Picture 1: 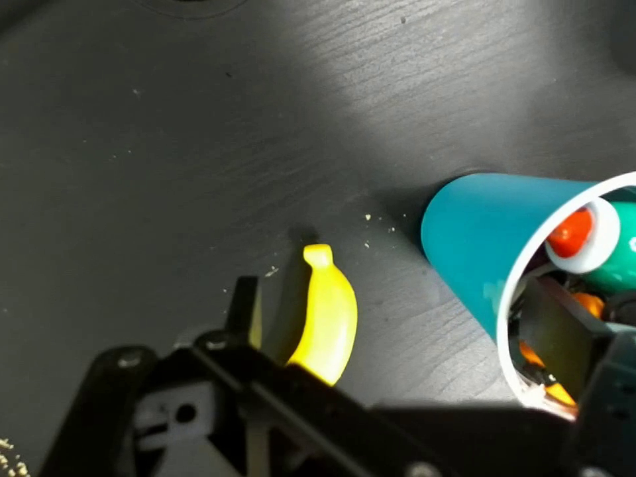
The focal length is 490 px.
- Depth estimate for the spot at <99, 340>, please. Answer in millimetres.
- I'd say 278 millimeters.
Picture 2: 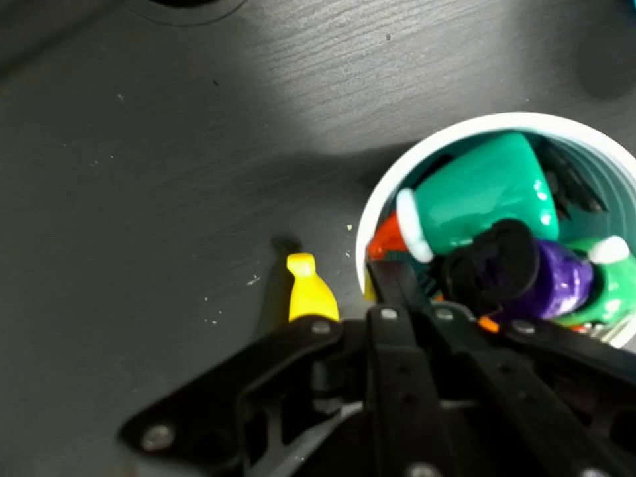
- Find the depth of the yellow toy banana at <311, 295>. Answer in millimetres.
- 270 millimeters.
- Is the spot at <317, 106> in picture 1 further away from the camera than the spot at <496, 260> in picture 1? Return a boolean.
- True
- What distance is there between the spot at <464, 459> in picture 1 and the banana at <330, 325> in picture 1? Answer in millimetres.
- Approximately 189 millimeters.
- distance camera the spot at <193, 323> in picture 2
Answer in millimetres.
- The spot at <193, 323> in picture 2 sits about 279 millimeters away.
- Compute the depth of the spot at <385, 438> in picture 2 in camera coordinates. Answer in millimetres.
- Estimated at 77 millimeters.
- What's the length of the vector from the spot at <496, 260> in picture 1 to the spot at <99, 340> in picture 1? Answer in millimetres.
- My estimate is 223 millimeters.
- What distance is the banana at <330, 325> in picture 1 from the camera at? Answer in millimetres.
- About 272 millimeters.
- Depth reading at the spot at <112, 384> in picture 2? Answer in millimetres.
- I'd estimate 280 millimeters.
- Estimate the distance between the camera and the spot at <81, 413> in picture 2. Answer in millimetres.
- Around 281 millimeters.
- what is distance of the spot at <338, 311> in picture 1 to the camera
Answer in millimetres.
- The camera is 270 millimeters from the spot at <338, 311> in picture 1.
